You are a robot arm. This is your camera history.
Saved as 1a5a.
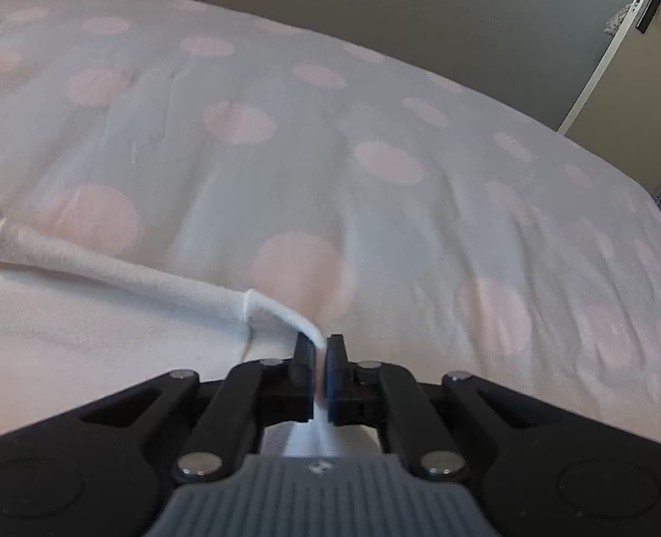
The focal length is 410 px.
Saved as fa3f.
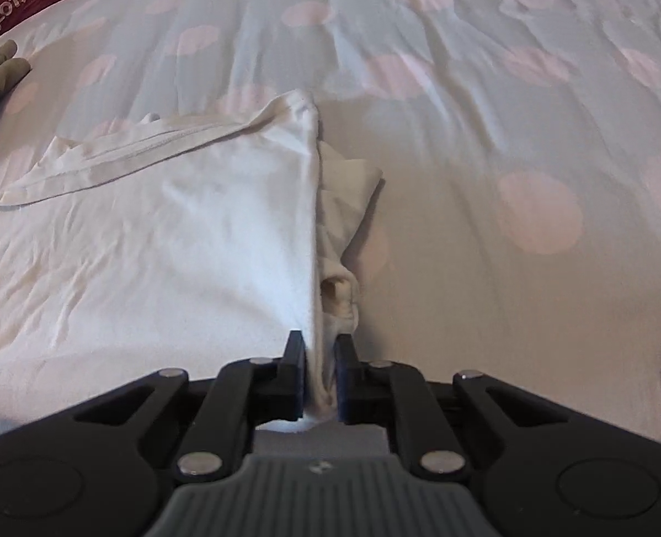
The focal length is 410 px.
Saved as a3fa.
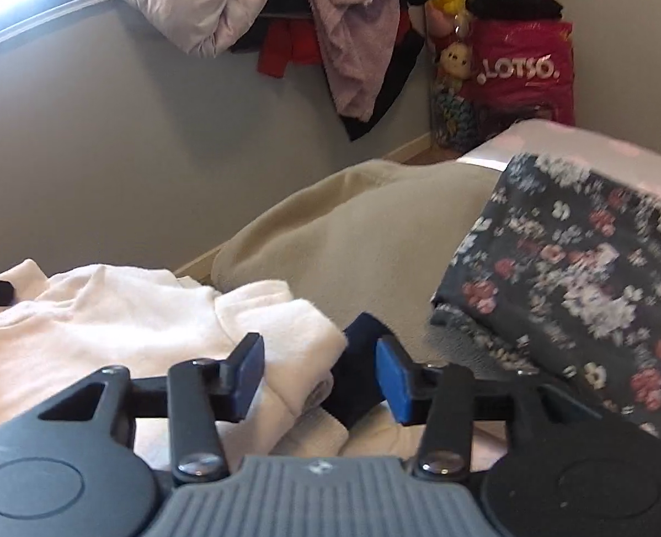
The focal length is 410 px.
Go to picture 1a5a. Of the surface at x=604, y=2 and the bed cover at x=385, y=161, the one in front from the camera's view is the bed cover at x=385, y=161.
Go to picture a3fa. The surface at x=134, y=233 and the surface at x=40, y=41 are sixty-one centimetres apart.
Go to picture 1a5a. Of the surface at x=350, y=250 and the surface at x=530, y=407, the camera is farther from the surface at x=350, y=250.
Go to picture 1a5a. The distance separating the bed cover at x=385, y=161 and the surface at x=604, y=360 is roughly twenty-nine centimetres.
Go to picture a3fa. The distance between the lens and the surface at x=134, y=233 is one hundred ten centimetres.
